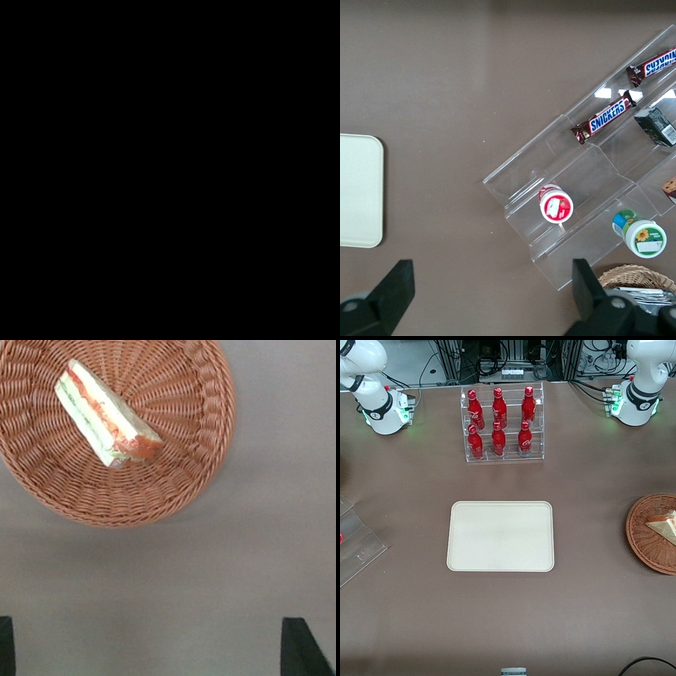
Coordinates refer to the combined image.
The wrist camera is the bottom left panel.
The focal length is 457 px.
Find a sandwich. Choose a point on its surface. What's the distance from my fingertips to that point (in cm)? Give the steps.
Where the fingertips would meet: pixel (151, 624), depth ≈ 16.3 cm
Sandwich: pixel (107, 414), depth ≈ 49.5 cm
Ahead = object depth - fingertip depth = 49.5 - 16.3 = 33.2 cm
Right of the fingertips ≈ -7.2 cm
Down from the fingertips ≈ -12.2 cm
Total distance = √(ahead² + right² + down²) = √(33.2² + (-7.2)² + (-12.2)²) = 36.1 cm
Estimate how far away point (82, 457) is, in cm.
59.8
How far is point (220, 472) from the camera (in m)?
0.618
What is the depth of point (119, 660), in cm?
69.1
